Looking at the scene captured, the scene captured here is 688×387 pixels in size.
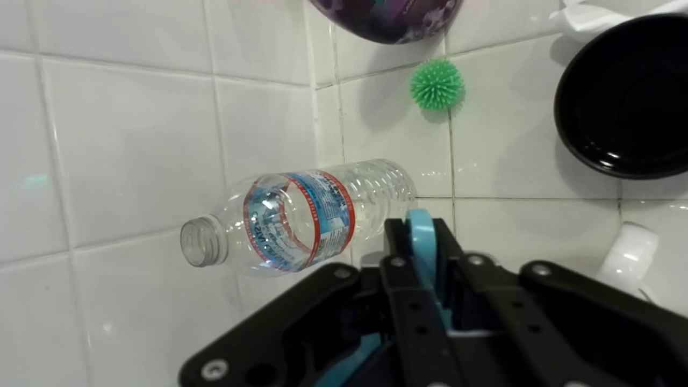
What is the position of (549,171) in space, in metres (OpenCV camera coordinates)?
(0.142, -0.018, 0.276)

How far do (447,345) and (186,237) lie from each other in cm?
16.7

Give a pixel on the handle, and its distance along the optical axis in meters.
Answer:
(424, 245), 0.149 meters

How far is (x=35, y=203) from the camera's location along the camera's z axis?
0.728ft

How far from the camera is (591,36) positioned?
0.729 feet

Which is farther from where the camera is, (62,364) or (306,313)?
(62,364)

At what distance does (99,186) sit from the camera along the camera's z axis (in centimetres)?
24.8

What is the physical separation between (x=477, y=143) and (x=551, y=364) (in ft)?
0.82

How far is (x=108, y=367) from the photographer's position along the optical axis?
25.3cm

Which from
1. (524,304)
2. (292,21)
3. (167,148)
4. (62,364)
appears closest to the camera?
(524,304)

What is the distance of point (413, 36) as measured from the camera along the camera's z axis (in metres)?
0.29

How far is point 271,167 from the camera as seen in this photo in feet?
1.17

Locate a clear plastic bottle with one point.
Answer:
(323,214)

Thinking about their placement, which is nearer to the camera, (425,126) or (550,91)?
(550,91)

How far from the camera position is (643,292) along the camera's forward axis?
0.24m

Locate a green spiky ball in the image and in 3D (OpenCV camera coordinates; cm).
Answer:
(436, 84), at (6.6, -8.3, 28.9)

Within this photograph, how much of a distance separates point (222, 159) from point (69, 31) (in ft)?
0.41

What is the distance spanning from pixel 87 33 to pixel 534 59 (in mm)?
291

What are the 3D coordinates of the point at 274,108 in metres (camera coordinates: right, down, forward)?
(-0.066, -0.081, 0.361)

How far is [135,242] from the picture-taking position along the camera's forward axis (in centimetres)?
26.6
